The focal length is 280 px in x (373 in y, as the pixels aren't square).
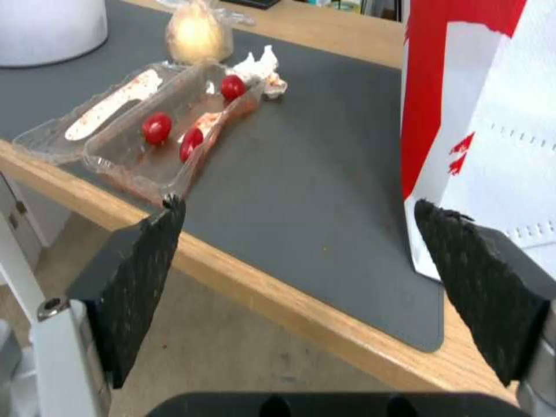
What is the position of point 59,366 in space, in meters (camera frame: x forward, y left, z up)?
(0.062, 0.049, -0.027)

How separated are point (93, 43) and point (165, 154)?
27.9 cm

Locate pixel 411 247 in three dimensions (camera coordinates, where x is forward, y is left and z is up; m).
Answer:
(0.232, -0.109, -0.024)

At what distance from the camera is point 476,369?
18.3 centimetres

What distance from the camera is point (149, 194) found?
236 millimetres

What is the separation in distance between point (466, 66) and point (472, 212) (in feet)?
0.240

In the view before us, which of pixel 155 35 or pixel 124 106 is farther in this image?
pixel 155 35

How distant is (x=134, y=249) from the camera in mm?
93

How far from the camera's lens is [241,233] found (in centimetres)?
24.7

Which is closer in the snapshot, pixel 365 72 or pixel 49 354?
pixel 49 354

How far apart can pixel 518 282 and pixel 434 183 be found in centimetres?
13.7

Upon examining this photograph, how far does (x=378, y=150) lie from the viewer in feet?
1.096

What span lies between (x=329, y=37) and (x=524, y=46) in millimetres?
451

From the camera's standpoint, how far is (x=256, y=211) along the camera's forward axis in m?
0.264

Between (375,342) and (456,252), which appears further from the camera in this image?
(375,342)

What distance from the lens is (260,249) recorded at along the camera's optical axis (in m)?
0.238

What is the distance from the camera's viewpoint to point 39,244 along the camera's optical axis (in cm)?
110.4

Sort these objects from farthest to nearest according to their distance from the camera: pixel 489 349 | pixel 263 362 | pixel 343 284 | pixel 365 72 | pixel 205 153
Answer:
pixel 263 362, pixel 365 72, pixel 205 153, pixel 343 284, pixel 489 349

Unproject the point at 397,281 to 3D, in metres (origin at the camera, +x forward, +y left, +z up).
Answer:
(0.226, -0.095, -0.044)

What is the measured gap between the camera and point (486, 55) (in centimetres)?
15.7

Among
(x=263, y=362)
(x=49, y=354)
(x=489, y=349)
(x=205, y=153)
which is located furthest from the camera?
(x=263, y=362)

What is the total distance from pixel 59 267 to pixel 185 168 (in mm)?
1212

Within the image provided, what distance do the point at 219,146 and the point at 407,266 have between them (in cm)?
21.4
